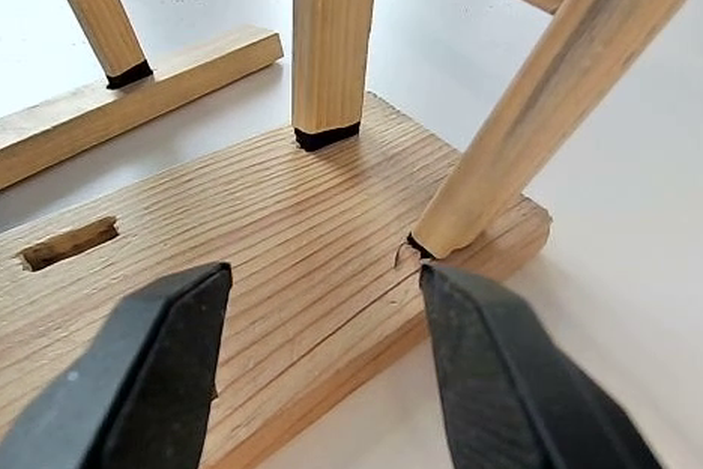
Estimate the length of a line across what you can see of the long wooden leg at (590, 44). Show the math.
Real size ≈ 2.4 cm
Opposite edges: (555, 15), (623, 72)
Apparent size = √((623 - 555)² + (72 - 15)²) = 89 px
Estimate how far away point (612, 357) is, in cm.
18.8
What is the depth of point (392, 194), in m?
0.21
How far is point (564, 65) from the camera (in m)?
0.12
